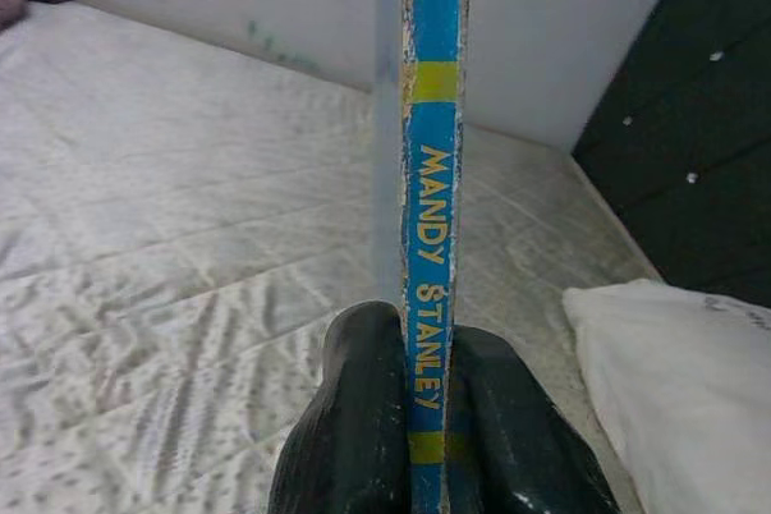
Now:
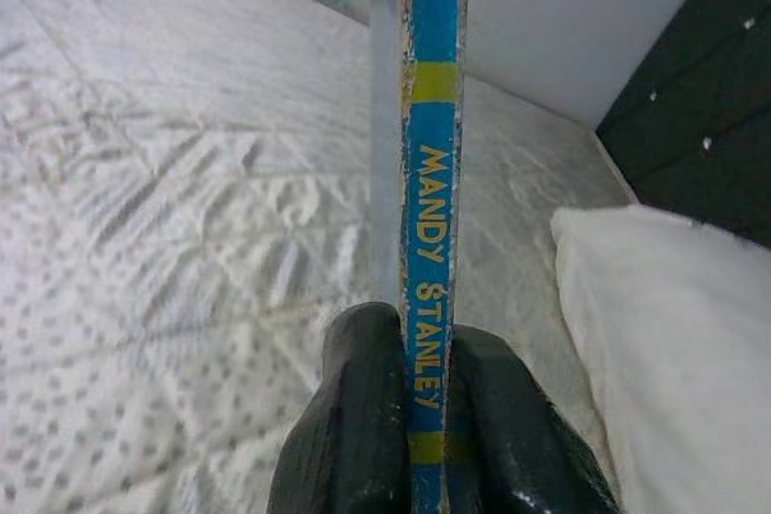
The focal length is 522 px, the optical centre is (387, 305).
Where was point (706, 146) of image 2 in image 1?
[691, 181]
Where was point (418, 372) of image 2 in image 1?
moved
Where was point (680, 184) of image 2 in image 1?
[671, 219]
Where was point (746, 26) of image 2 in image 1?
[713, 58]
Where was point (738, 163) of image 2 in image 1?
[728, 201]
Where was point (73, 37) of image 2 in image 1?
[57, 205]
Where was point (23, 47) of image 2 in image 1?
[13, 239]
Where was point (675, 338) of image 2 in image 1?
[724, 460]
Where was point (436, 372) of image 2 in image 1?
moved
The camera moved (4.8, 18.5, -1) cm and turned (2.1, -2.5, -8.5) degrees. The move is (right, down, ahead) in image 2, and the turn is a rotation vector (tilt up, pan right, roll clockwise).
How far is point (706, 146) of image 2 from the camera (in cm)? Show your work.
Match in image 1: (691, 181)
Lens distortion: small
Corrected for the turn = (691, 181) rotated by (-2.1, 2.5, 8.5) degrees = (734, 247)
Shift in y = 247 - 146 = 101 px
Pixels from centre = 247 - 305 = -58 px
Depth = (focal length * move down - pixels from centre * move ahead) / shift = (522 * 18.5 - (-58) * (-1)) / 101 = (9657 - 58) / 101 = 9599 / 101 = 95.0 cm
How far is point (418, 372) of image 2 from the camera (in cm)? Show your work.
Match in image 1: it moved, so can't triangulate
Depth by eye: about 8.1 cm
